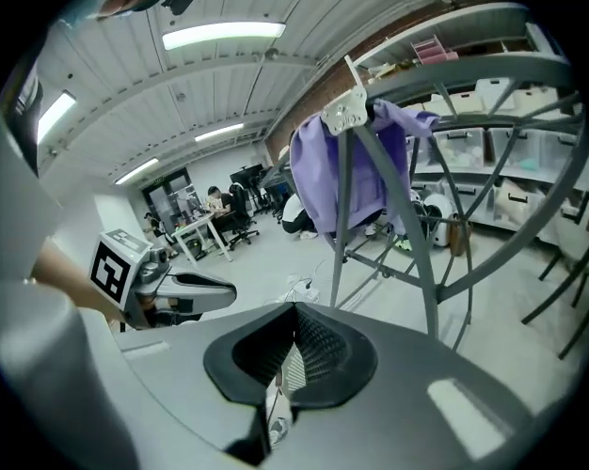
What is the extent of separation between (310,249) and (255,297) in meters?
0.776

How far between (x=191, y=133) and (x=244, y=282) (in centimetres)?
370.3

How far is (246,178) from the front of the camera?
4444 millimetres

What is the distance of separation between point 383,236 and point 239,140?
4.896 metres

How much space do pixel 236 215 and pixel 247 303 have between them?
5.435ft

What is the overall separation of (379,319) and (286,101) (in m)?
4.461

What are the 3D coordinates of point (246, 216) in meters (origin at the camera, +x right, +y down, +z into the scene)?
(-0.881, -0.334, 2.499)

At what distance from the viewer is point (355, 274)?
40.12 inches

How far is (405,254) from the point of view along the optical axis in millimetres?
972

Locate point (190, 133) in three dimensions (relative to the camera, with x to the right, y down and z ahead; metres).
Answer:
(-2.512, -2.439, 2.537)

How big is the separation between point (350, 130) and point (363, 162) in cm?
20.8

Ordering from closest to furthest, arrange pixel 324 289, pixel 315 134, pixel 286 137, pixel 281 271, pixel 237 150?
pixel 315 134, pixel 324 289, pixel 281 271, pixel 286 137, pixel 237 150

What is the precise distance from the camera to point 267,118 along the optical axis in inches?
128.47

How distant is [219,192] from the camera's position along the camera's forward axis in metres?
2.352

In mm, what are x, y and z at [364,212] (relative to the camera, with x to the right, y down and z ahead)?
(229, -72, 434)

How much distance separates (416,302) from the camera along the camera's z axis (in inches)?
24.57

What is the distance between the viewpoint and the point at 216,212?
2.316m

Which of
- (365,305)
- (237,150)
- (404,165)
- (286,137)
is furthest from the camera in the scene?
(237,150)

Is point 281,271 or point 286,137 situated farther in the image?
point 286,137

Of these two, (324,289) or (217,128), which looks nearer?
(324,289)

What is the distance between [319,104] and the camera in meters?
2.148

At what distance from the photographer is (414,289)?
69.3 cm

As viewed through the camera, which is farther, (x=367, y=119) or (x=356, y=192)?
(x=356, y=192)
